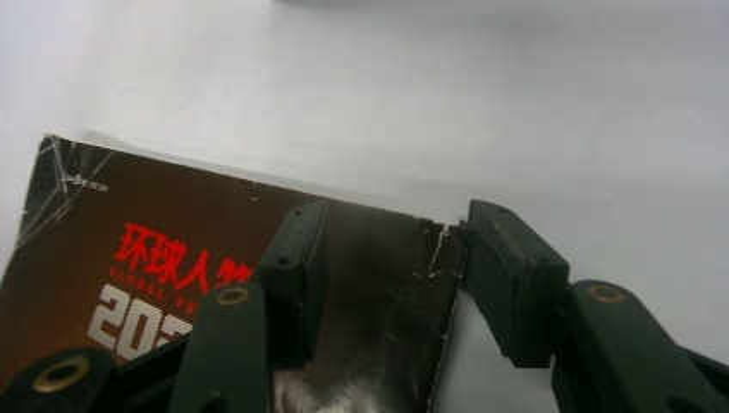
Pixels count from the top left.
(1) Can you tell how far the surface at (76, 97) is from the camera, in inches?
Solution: Approx. 8.2in.
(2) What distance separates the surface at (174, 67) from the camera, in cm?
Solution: Approx. 18.1cm.
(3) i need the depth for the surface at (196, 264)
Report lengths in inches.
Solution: Approx. 5.6in.
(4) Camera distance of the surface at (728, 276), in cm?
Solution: Approx. 8.8cm.
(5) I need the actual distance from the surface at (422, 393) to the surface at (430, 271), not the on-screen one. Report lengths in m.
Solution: Approx. 0.035m.
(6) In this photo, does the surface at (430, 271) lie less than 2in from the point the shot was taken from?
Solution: Nope.
